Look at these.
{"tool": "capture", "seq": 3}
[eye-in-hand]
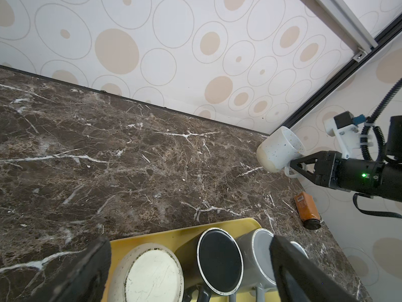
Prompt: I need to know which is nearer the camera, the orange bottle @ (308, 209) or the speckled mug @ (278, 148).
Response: speckled mug

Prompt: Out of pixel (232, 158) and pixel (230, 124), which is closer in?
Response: pixel (232, 158)

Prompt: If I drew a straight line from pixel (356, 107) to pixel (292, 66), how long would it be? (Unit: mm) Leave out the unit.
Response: 283

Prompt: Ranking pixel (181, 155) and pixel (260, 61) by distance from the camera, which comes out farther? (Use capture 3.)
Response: pixel (260, 61)

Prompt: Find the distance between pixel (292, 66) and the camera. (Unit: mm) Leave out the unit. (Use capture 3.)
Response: 613

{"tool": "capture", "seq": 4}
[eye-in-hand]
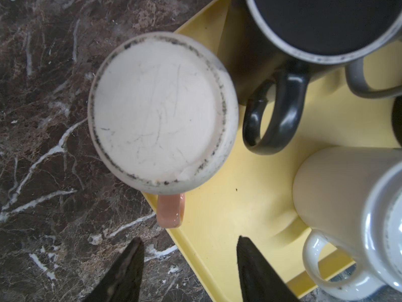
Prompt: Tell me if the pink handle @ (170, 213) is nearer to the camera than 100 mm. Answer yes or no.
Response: no

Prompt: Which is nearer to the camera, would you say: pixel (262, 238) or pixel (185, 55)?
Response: pixel (185, 55)

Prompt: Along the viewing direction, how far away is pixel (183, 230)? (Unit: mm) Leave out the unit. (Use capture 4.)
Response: 180

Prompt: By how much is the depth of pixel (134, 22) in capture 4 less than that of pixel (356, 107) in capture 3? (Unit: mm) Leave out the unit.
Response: 482

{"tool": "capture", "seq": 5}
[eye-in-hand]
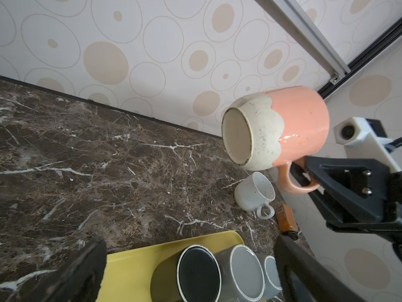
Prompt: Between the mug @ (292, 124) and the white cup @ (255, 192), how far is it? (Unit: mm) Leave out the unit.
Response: 346

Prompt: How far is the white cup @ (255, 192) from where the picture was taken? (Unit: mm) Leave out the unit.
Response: 491

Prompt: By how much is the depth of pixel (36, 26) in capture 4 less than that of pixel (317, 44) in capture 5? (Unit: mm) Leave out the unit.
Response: 360

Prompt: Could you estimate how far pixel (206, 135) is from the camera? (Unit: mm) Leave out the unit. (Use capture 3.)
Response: 578

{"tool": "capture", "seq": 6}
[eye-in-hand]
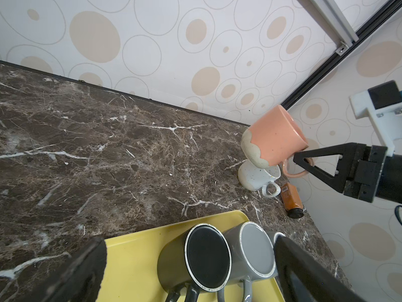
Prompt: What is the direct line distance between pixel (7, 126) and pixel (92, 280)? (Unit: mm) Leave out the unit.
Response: 355

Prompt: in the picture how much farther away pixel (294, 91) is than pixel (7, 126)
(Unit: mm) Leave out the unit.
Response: 505

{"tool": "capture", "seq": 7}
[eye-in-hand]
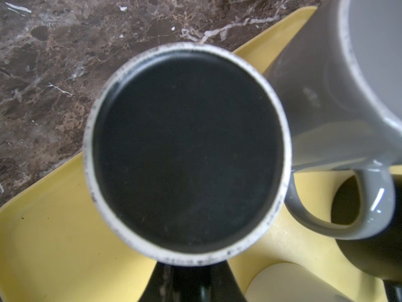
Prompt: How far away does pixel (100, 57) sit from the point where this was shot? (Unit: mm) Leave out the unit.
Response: 165

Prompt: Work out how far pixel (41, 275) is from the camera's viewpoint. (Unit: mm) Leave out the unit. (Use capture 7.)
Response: 127

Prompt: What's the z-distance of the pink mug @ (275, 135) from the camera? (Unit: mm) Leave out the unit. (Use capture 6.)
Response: 297

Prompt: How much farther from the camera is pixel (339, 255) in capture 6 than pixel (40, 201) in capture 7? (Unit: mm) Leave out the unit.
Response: 501

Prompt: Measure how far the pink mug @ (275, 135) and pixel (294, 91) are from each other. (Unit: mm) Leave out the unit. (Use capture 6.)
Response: 598

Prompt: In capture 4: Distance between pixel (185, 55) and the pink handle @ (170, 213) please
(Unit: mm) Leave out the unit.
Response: 98

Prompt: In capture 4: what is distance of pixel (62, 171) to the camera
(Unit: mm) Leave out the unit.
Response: 178

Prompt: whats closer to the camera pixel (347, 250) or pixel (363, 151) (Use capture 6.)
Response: pixel (363, 151)

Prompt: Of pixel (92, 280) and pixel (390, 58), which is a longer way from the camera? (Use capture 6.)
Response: pixel (390, 58)

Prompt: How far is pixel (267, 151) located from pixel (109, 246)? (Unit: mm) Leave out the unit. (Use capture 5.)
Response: 301

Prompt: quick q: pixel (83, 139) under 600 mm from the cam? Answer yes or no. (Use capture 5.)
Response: yes

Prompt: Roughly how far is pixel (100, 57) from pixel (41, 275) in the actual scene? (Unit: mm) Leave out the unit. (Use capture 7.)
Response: 187

